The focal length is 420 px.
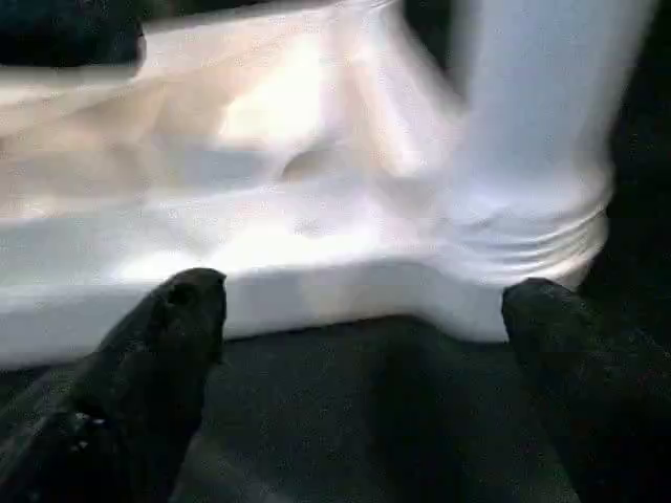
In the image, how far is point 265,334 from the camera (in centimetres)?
20.5

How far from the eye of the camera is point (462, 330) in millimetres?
191

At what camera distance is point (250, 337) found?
0.20 metres

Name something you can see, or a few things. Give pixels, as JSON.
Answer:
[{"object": "socket", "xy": [535, 231]}]

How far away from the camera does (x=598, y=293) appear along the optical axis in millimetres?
196

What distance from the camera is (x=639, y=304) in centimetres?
18.8
